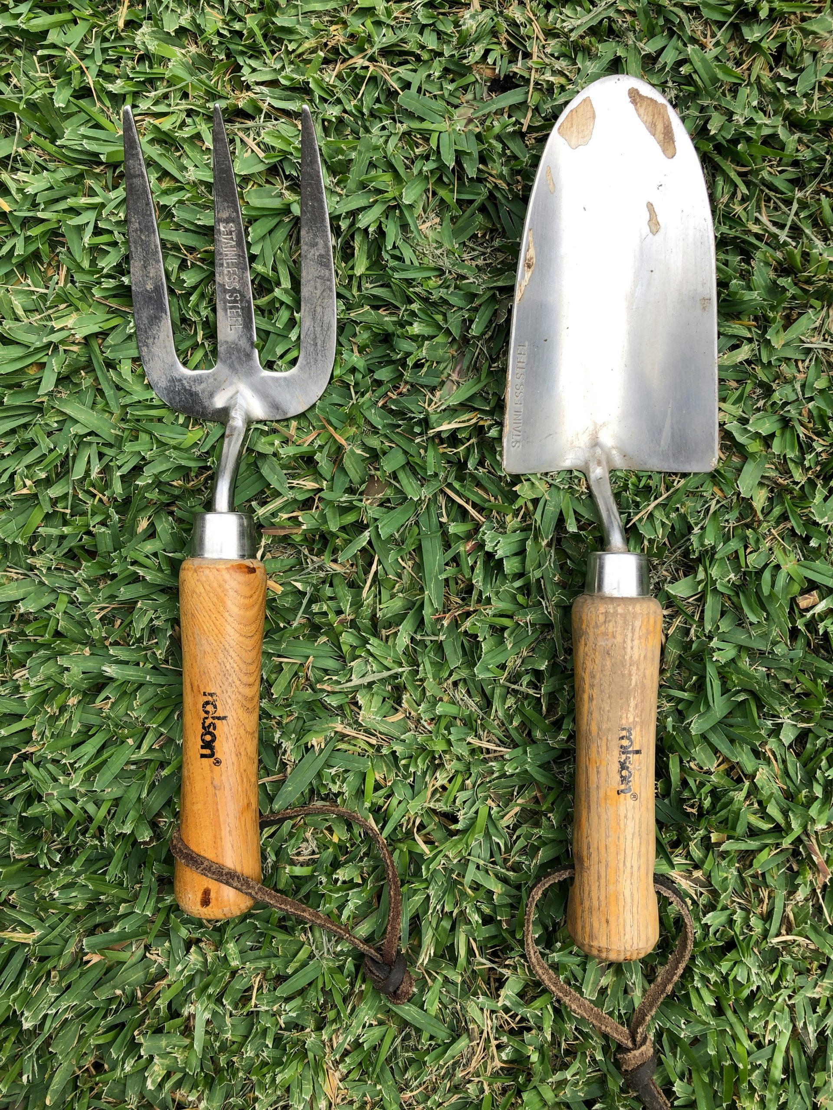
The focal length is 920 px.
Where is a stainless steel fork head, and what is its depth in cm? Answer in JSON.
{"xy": [234, 304], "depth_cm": 33.0}
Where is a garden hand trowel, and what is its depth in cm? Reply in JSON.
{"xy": [617, 416], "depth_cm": 32.2}
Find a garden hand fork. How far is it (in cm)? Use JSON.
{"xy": [224, 533], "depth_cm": 30.7}
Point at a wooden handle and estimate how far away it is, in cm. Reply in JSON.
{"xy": [613, 774], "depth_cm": 29.8}
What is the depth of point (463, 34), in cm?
33.2
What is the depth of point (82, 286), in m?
0.344
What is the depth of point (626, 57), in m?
0.334
